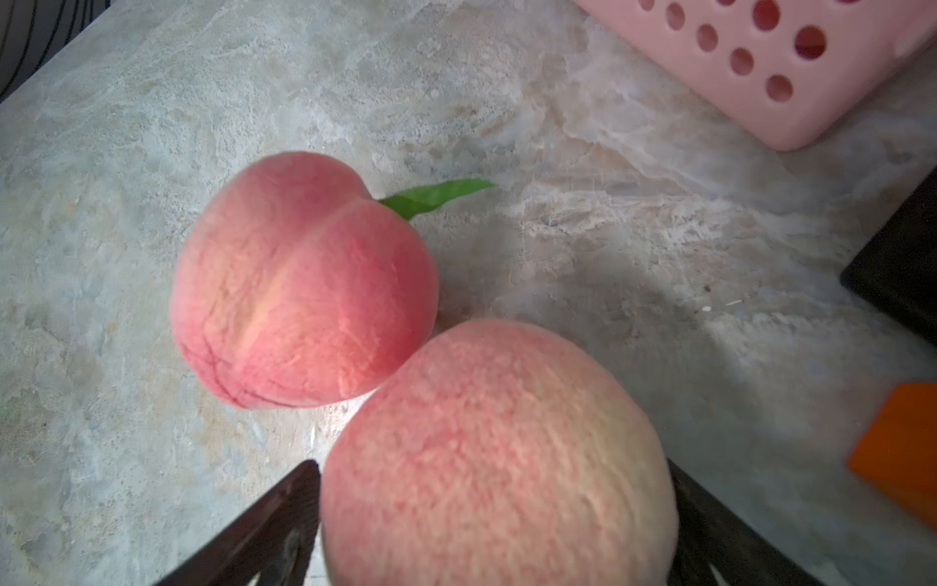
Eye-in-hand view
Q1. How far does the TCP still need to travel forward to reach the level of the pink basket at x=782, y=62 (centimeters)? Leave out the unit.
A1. 5.5

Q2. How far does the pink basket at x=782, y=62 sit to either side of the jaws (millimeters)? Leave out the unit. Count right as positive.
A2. 91

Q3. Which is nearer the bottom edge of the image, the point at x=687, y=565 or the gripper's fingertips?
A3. the point at x=687, y=565

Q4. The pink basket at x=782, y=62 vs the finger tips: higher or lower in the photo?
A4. higher

